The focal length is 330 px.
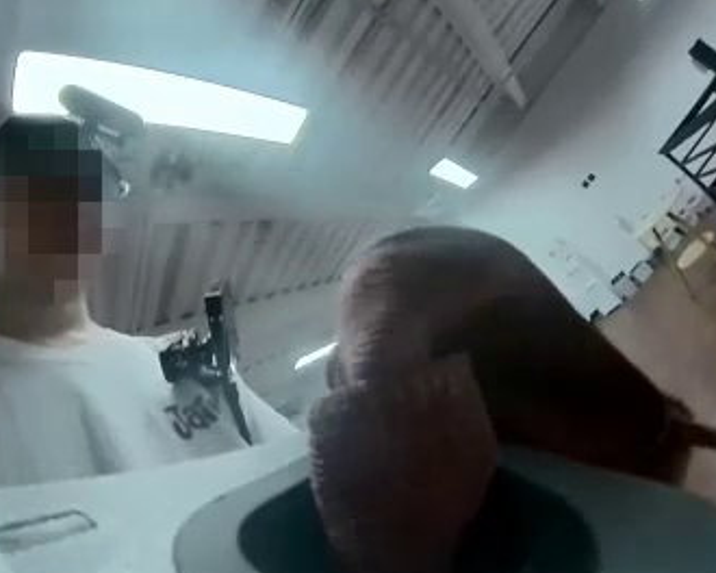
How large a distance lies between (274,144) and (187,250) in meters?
1.07

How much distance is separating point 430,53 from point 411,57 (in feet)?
0.81

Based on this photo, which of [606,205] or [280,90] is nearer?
[280,90]

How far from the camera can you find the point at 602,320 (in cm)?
354.8

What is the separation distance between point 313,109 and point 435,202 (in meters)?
2.40

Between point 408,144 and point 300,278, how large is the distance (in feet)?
6.85

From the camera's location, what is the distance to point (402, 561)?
0.08 meters

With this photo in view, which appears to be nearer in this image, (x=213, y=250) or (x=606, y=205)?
(x=213, y=250)

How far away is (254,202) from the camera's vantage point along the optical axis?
212.2 centimetres

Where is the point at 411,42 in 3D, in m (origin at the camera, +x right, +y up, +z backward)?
(0.391, 1.968, -2.217)

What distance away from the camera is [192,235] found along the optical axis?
239.0 centimetres

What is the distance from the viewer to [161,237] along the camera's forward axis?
7.209 ft

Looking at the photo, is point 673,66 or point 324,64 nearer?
point 324,64

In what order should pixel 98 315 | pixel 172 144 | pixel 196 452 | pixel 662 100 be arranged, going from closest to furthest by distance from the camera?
pixel 196 452 < pixel 172 144 < pixel 98 315 < pixel 662 100

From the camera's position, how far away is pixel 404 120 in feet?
9.79

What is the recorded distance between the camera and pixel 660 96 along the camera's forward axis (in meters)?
2.62

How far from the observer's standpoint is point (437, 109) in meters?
3.17

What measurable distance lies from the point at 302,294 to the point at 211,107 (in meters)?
3.37

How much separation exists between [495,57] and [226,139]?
2552 millimetres

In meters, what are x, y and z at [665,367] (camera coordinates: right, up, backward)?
(2.026, -0.594, -1.636)

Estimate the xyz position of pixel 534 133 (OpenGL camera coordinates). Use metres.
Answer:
(2.351, 2.048, -3.733)

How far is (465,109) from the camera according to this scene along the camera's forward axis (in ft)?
11.51

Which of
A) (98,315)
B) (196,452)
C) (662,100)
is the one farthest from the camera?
(662,100)
